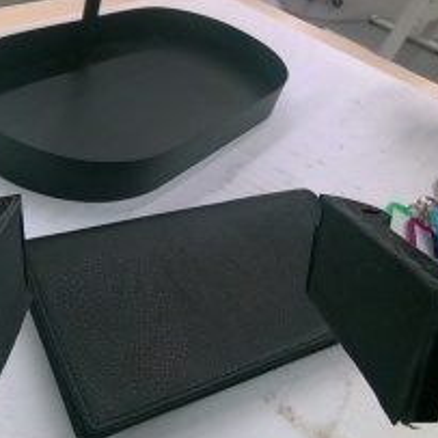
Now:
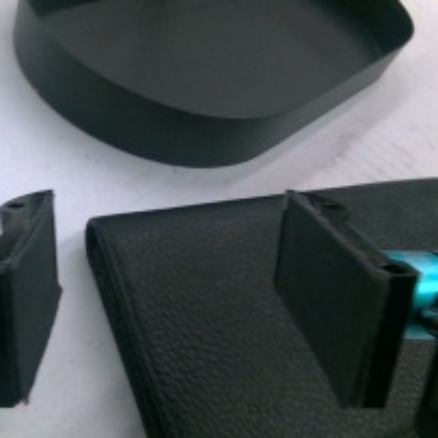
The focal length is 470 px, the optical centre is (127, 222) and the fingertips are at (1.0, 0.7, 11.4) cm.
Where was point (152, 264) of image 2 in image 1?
[70, 277]
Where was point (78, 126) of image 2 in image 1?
[12, 181]
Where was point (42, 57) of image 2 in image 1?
out of view
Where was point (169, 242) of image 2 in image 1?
[86, 257]
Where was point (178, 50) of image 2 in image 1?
[94, 114]
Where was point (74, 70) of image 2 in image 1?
[1, 140]
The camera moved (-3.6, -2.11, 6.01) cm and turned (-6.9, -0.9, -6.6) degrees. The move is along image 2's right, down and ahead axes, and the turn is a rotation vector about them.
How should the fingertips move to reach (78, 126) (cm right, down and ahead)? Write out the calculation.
Match in image 1: (12, 181)
Lens distortion: small
Without the rotation = (12, 181) rotated by (6.9, 0.9, 6.6) degrees = (26, 111)
Shift in x = 26 - 78 = -52 px
Pixels from centre = 26 - 127 = -101 px
Depth = (focal length × move right - pixels from centre × move ahead) / shift = (470 × (-3.6) - (-101) × 6.01) / (-52) = (-1692 - (-607.01)) / (-52) = -1084.99 / (-52) = 20.9 cm
Right of the camera = (x - centre x) × depth / focal length = (78 - 127) × 20.9 / 470 = -2.2 cm
Down from the camera = (y - centre y) × depth / focal length = (126 - 222) × 20.9 / 470 = -4.3 cm
Offset = (right, down, depth) - fingertips = (-2.2, -4.3, 20.9) - (1.0, 0.7, 11.4) = (-3.2, -5.0, 9.5) cm
Between the fingers? no
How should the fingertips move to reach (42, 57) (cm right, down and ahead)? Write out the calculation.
Match in image 1: out of view, so can't triangulate
Depth by eye ≈ 19.8 cm
Right of the camera = (x - centre x) × depth / focal length = (42 - 127) × 19.8 / 470 = -3.6 cm
Down from the camera = (y - centre y) × depth / focal length = (57 - 222) × 19.8 / 470 = -7.0 cm
Offset = (right, down, depth) - fingertips = (-3.6, -7.0, 19.8) - (1.0, 0.7, 11.4) = (-4.6, -7.7, 8.4) cm
Between the fingers? no
